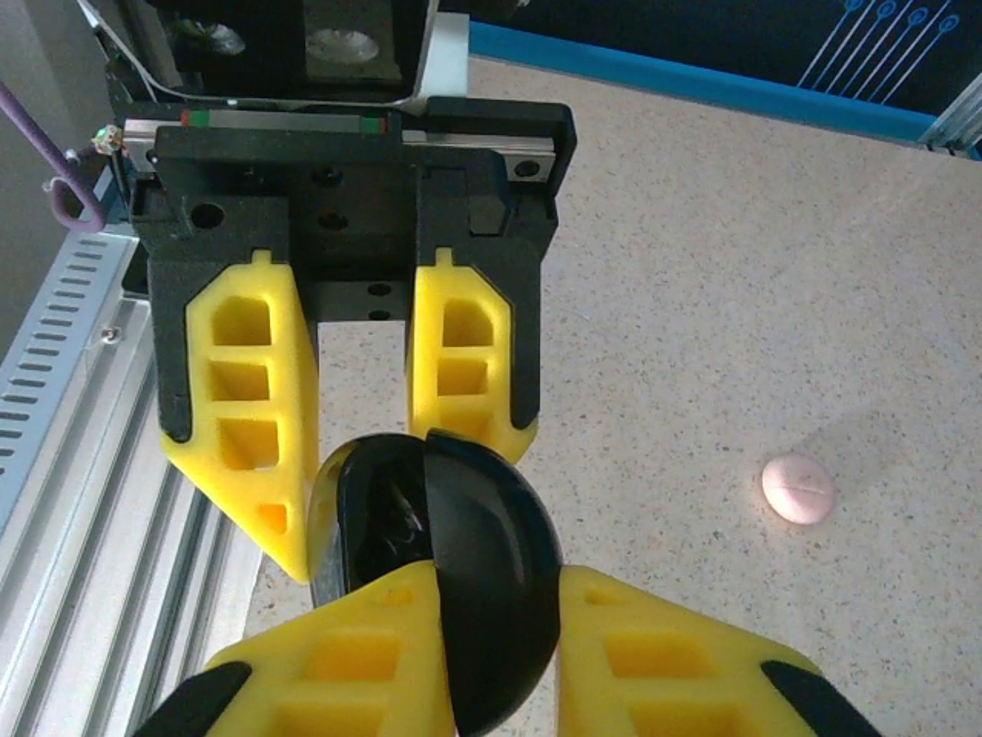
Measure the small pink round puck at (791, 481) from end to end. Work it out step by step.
Real size ≈ 4.9 cm
Endpoints: (771, 461), (826, 516)
Apparent size = √((826 − 771)² + (516 − 461)²) = 78 px
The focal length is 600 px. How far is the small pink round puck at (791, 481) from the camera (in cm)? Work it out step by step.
Depth = focal length × real size / apparent size = 600 × 4.9 / 78 = 37.7 cm
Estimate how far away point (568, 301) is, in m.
0.462
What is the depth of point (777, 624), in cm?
36.8
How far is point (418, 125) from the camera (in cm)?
13.3
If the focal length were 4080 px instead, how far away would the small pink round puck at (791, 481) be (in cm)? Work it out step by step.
Depth = focal length × real size / apparent size = 4080 × 4.9 / 78 = 256.3 cm
